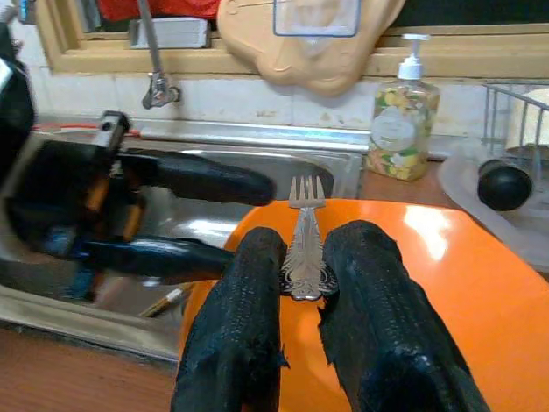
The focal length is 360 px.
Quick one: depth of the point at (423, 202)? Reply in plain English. It's 419 mm away.
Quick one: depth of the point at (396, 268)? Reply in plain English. It's 73 mm away.
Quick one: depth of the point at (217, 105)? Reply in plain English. It's 666 mm away.
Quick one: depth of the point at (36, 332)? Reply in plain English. It's 252 mm away.
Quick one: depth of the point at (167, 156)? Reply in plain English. It's 177 mm away.
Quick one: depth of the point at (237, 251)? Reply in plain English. It's 88 mm away.
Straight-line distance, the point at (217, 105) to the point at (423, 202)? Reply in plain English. I'd say 420 mm.
